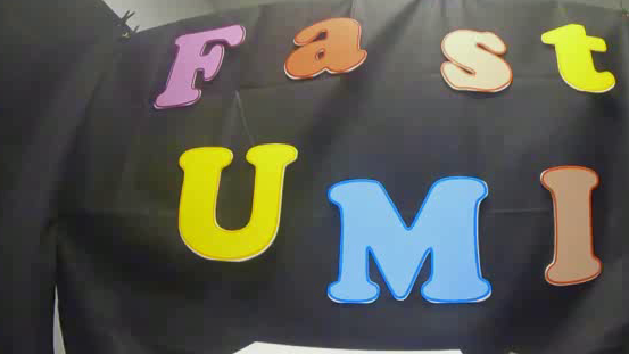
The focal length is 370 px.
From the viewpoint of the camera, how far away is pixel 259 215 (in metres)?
0.846

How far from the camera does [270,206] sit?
2.782 ft

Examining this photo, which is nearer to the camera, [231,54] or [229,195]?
[229,195]

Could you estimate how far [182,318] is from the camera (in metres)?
0.802

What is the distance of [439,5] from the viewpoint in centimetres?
93.1

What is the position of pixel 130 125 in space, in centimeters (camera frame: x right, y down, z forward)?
(-56.6, -18.5, 102.2)

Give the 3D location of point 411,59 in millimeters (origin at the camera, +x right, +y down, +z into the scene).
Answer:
(228, -346, 884)

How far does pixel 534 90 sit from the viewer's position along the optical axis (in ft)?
2.534

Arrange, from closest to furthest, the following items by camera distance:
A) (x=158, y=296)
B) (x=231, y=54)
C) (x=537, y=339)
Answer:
1. (x=537, y=339)
2. (x=158, y=296)
3. (x=231, y=54)

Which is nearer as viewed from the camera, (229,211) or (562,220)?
(562,220)

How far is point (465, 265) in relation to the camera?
0.694m

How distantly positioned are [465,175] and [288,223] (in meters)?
0.409

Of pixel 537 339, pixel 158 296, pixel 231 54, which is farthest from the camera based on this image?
pixel 231 54

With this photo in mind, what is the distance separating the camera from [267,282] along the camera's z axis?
0.794 metres

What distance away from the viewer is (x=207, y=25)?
112.9 centimetres

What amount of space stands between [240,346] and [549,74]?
106.6cm

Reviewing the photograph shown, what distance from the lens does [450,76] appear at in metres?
0.840

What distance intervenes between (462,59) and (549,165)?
0.379m

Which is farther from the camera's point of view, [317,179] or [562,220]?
[317,179]

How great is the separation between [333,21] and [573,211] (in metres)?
0.863

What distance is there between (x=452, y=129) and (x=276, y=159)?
0.413 metres

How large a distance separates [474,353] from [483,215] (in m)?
0.340

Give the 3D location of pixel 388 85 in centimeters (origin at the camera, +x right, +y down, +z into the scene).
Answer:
(17.0, -25.7, 87.5)
